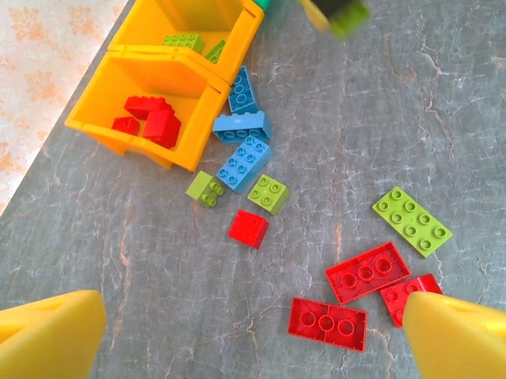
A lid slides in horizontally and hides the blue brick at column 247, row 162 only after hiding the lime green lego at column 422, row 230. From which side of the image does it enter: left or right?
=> Right
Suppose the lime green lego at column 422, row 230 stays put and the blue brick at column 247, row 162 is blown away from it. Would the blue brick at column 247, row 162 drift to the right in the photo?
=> No
